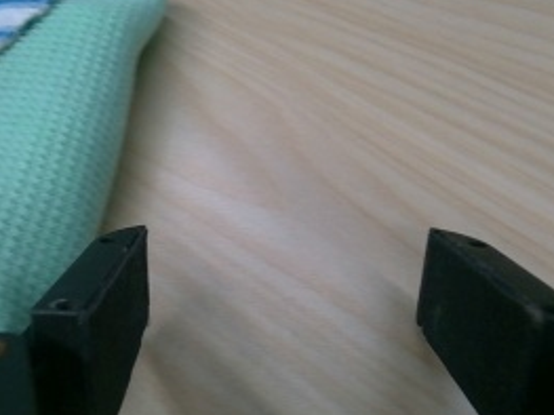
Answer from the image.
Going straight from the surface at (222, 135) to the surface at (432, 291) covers 77 mm.
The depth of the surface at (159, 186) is 129 mm.
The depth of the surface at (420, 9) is 173 mm.
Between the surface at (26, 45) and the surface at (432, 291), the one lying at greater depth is the surface at (26, 45).
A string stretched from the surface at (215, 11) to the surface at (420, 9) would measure 74 mm.
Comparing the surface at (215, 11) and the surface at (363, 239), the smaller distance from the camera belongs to the surface at (363, 239).
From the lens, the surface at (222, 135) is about 140 mm away.
